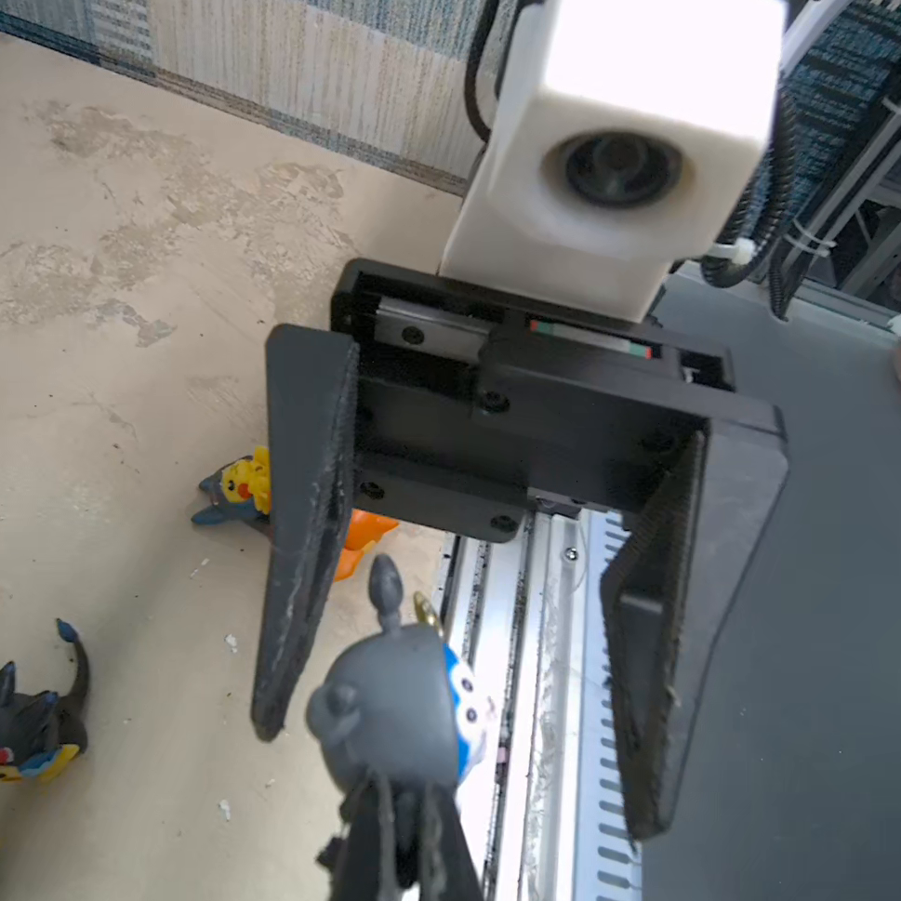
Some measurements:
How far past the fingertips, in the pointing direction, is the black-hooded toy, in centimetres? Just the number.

12.9

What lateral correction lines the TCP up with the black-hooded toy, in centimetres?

left: 16.3

